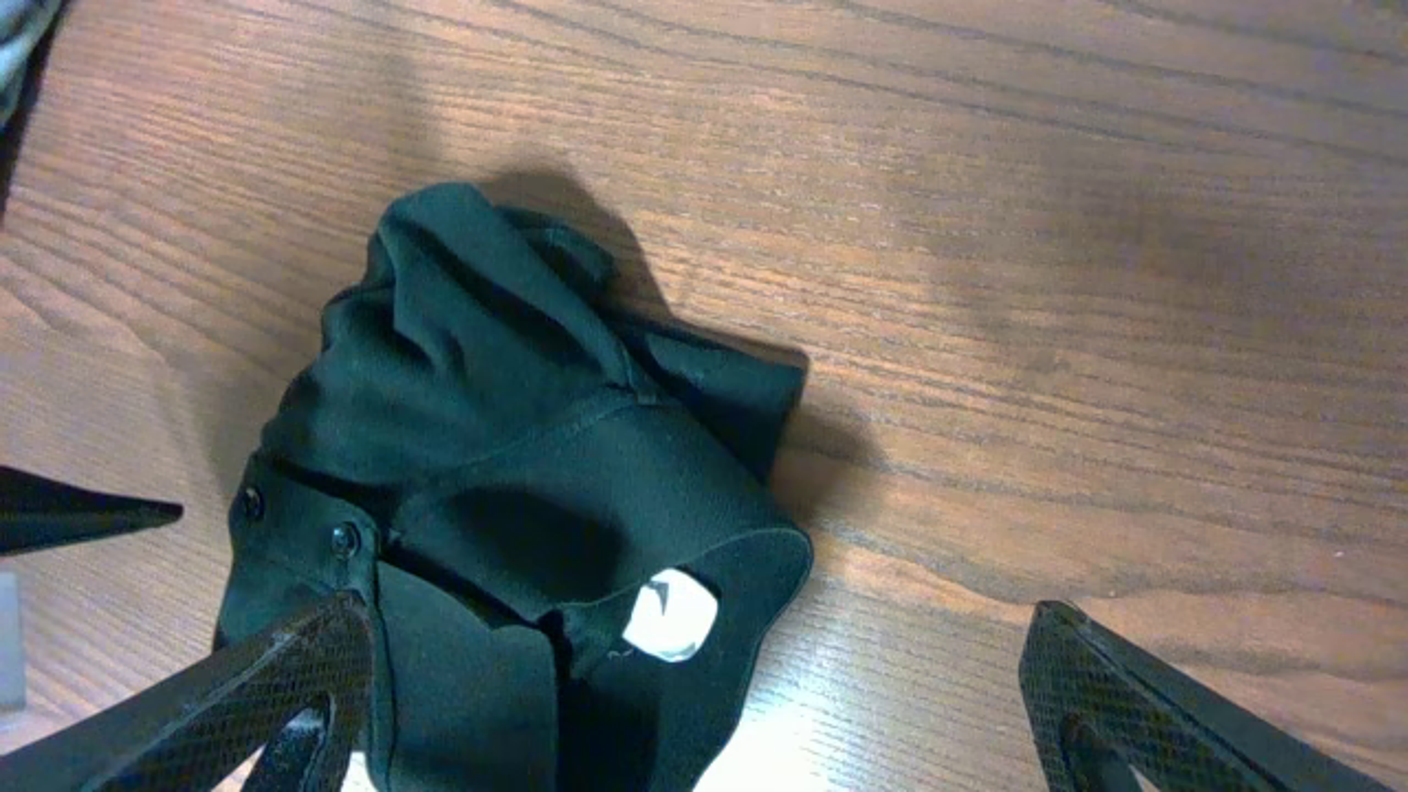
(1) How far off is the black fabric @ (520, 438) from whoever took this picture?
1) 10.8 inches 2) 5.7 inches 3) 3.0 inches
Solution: 1
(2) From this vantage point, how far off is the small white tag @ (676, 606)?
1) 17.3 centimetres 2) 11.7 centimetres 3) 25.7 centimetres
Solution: 3
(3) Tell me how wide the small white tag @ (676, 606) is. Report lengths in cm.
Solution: 2.8 centimetres.
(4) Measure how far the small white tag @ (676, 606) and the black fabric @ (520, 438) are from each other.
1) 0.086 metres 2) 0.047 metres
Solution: 1
